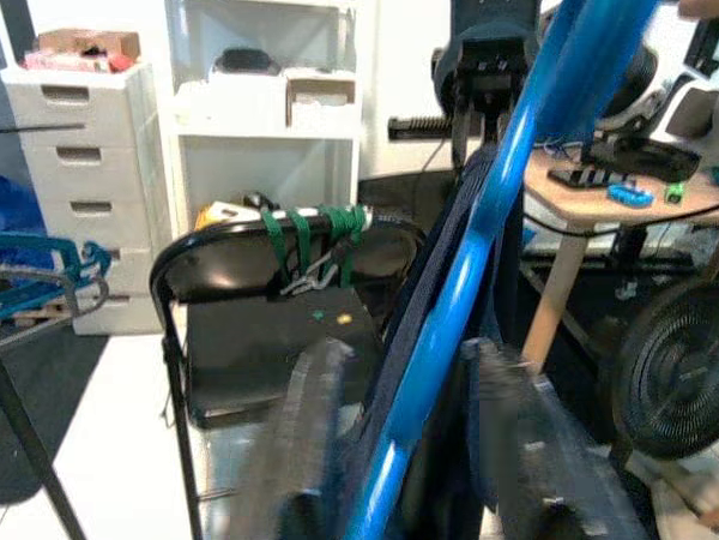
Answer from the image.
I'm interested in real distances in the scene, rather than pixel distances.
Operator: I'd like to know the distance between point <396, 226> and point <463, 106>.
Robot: My estimate is 17.1 inches.
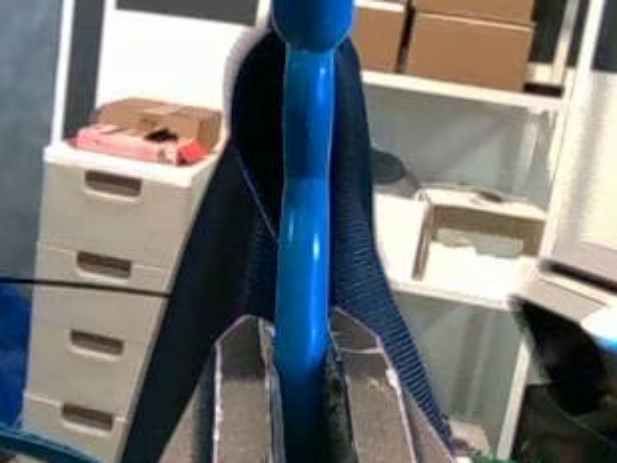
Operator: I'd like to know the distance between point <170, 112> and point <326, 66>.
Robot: My estimate is 53.3 inches.
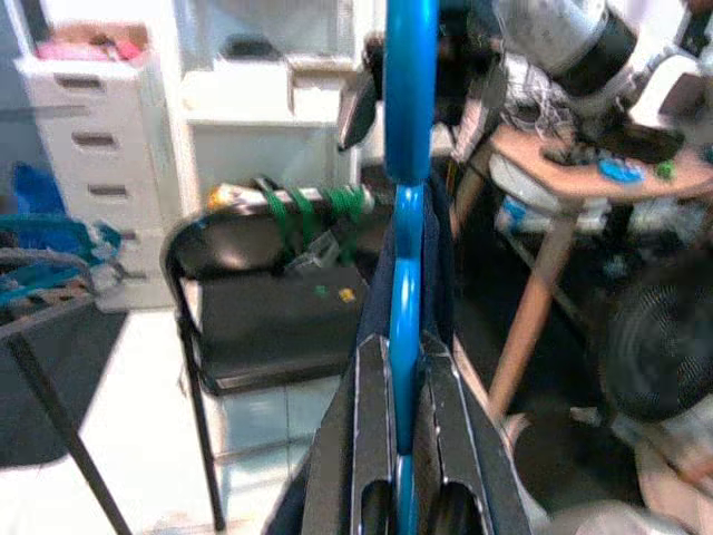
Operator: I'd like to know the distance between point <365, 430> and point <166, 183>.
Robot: My estimate is 51.6 inches.
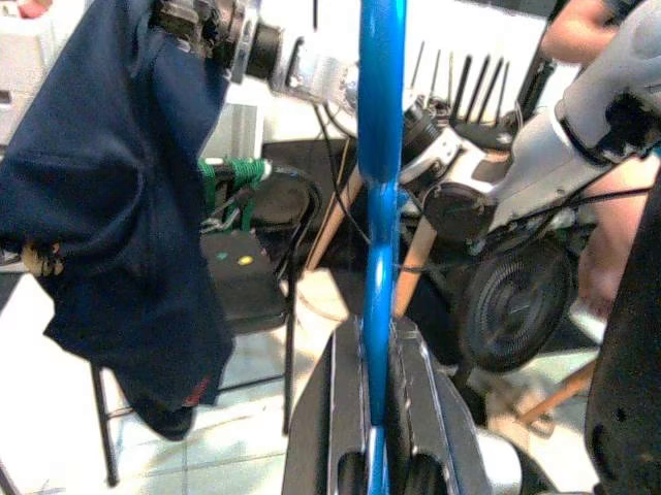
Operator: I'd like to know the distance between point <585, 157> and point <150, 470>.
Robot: My estimate is 37.6 inches.
